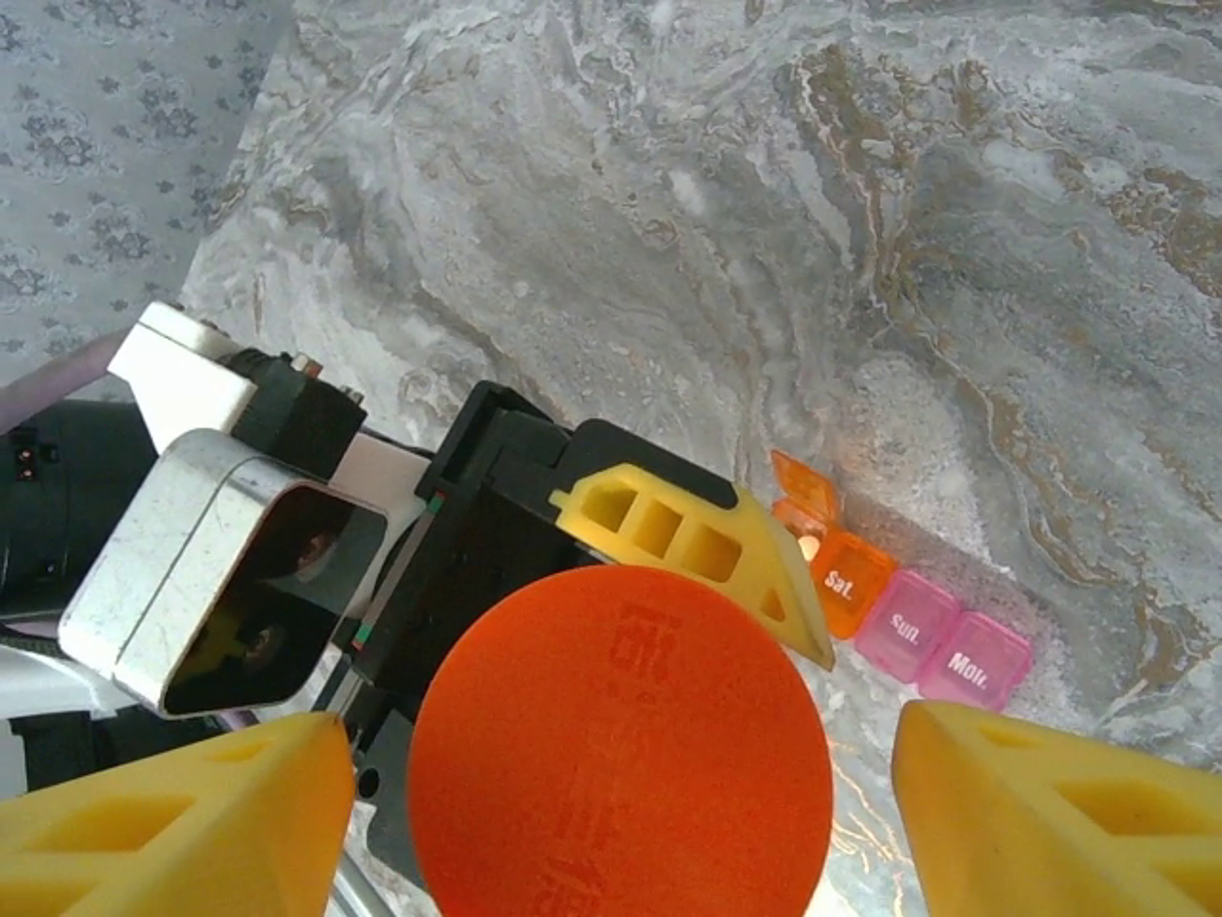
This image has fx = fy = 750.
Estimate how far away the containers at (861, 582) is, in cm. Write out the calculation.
Physical span ~ 11.6 cm
Edge pixels: (774, 512), (1007, 700)
Span in the image = sqrt((1007 - 774)**2 + (700 - 512)**2) = 299 px
Distance from the camera = focal length * physical span / span in the image = 750 * 11.6 / 299 = 29.1 cm
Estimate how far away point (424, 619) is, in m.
0.169
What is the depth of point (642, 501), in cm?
15.8
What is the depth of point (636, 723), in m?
0.083
